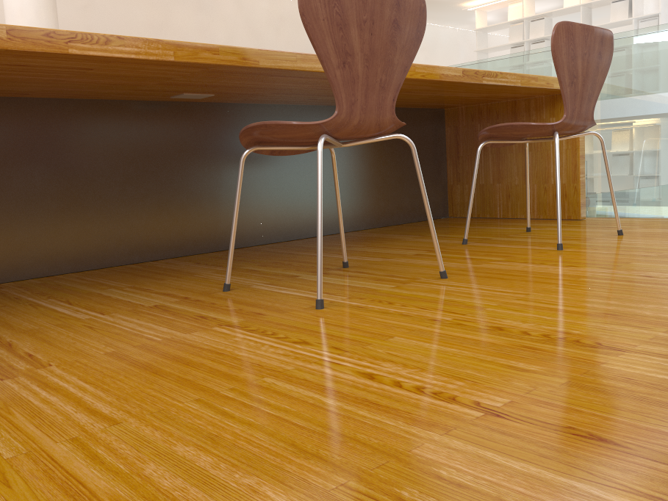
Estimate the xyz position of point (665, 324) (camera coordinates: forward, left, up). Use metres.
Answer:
(1.08, -0.55, -0.12)

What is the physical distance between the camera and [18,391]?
3.04 ft

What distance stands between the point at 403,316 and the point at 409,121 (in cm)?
206

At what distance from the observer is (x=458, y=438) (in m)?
0.69

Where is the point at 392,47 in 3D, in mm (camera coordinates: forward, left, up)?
(1470, -132, 460)

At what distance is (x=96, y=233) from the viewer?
2162mm

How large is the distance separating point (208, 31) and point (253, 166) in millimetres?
6740

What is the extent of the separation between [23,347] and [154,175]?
1188mm

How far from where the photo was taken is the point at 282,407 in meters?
0.80

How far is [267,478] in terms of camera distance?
0.62m

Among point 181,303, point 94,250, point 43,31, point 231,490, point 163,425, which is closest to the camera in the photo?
point 231,490

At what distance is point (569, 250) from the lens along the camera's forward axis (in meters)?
1.96

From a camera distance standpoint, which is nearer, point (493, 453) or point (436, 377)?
point (493, 453)

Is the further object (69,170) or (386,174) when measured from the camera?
(386,174)

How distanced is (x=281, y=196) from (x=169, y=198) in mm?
499

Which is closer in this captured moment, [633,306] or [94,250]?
[633,306]

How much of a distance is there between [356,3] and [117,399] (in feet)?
3.09

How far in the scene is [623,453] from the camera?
0.63 metres

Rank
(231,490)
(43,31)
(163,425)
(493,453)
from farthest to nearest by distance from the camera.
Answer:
(43,31)
(163,425)
(493,453)
(231,490)

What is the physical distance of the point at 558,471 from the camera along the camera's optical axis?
0.60 m

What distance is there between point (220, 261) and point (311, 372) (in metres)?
1.30

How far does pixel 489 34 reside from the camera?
12.8 metres

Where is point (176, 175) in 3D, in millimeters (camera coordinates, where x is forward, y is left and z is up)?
(2341, 568, 271)
